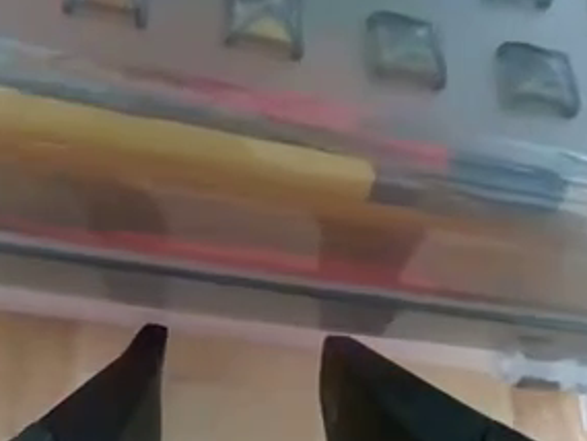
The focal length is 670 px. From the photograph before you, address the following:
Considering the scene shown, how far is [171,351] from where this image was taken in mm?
121

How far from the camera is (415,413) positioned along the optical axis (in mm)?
79

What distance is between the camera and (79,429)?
69mm

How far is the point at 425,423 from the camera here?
0.076 metres

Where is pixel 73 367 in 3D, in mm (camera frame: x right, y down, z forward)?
(-39, 26, 113)

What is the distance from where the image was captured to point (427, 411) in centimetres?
8.0

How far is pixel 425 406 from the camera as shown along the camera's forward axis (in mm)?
81

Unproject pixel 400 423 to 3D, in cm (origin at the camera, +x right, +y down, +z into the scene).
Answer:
(1.2, 2.3, 7.7)

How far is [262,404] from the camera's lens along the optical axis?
122 millimetres

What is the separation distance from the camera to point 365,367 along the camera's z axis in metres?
0.093

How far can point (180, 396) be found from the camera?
0.118 m
